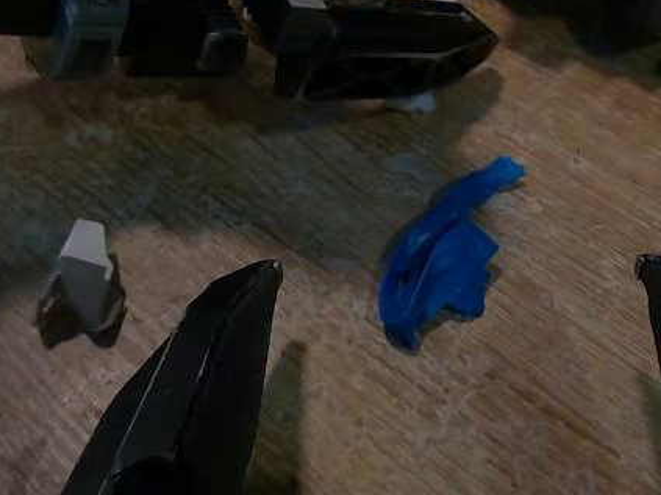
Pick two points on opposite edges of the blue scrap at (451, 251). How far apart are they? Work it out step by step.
Physical size ≈ 2.4 cm
Edge pixels: (398, 236), (490, 263)
Size in the image = √((490 − 398)² + (263 − 236)²) = 96 px
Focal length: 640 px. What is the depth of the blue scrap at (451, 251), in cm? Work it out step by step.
Distance from the camera = focal length × physical size ÷ size in the image = 640 × 2.4 ÷ 96 = 16.0 cm
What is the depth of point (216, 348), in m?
0.079
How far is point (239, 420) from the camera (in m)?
0.086
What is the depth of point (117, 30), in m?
0.134
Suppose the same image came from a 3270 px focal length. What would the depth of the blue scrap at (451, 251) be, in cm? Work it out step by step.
Distance from the camera = focal length × physical size ÷ size in the image = 3270 × 2.4 ÷ 96 = 81.8 cm
